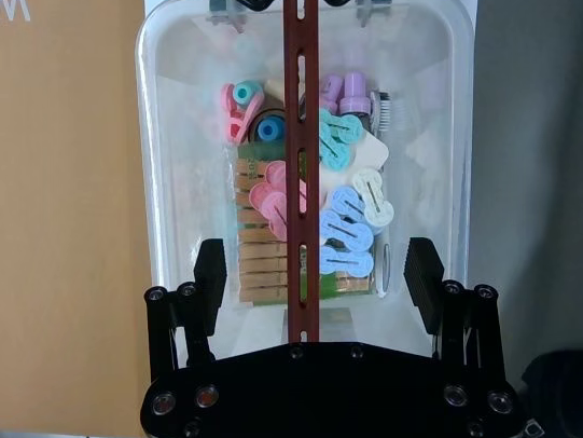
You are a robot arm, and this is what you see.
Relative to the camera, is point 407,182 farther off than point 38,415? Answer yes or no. No
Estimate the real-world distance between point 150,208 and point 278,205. Approximately 127 millimetres
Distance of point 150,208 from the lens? Approximately 268 millimetres
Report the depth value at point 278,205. Approximately 367 millimetres
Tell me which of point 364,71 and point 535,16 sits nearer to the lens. Point 364,71
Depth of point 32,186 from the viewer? Approximately 462 millimetres
